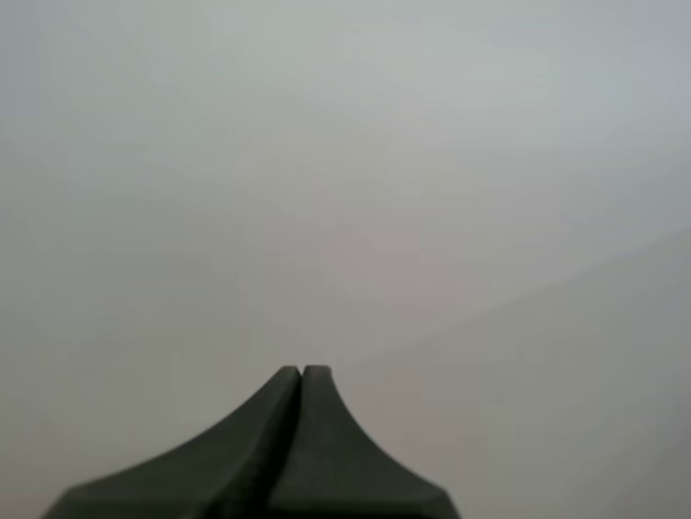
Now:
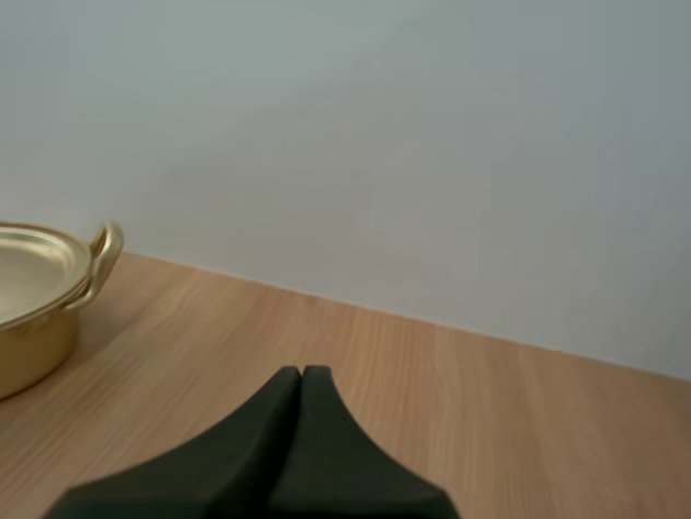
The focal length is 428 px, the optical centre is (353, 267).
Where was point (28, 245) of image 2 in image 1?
out of view
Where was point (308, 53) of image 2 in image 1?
[157, 430]
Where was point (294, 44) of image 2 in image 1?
[145, 422]
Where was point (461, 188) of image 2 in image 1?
out of view
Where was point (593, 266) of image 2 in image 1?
out of view
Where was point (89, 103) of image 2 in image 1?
out of view
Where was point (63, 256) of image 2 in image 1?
out of view
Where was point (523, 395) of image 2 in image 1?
out of view
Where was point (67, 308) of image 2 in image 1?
out of view
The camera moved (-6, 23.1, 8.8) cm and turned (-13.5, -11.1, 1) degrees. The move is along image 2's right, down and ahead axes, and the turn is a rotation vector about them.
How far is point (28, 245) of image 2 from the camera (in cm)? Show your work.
Same point in image 1: out of view, so can't triangulate
Depth ≈ 32.9 cm
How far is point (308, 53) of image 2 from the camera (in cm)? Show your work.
Same point in image 1: (157, 430)
Lens distortion: small
Without the rotation = (157, 430) rotated by (13.5, 11.1, -1) degrees = (260, 318)
Disparity in y = 318 - 53 = 265 px
Pixels from centre = 318 - 267 = 51 px
Depth = (focal length · move down - pixels from centre · move ahead) / disparity = (428 · 23.1 - 51 · 8.8) / 265 = (9886.8 - 448.8) / 265 = 9438 / 265 = 35.6 cm
